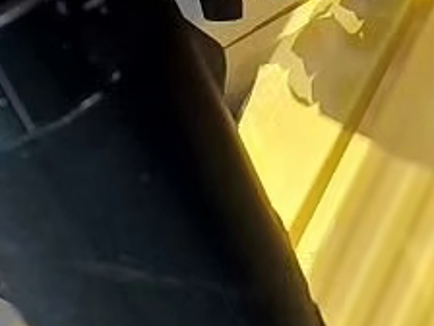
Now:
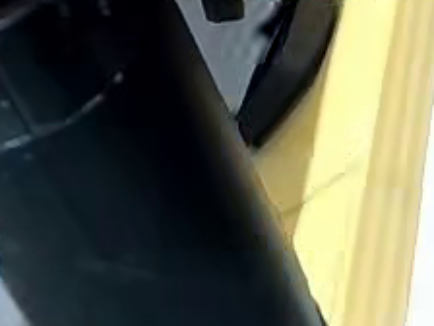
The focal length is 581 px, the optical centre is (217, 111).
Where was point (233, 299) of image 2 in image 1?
on the gripper
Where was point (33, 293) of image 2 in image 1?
on the gripper
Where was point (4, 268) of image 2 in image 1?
on the gripper
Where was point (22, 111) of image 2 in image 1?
on the gripper
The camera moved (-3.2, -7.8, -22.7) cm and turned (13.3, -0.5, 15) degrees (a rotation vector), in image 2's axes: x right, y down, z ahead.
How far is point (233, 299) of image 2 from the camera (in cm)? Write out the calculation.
In image 1: it moves with the camera, so can't triangulate
Depth ≈ 6.0 cm
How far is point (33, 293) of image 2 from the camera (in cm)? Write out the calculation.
In image 1: it moves with the camera, so can't triangulate
Depth ≈ 5.8 cm
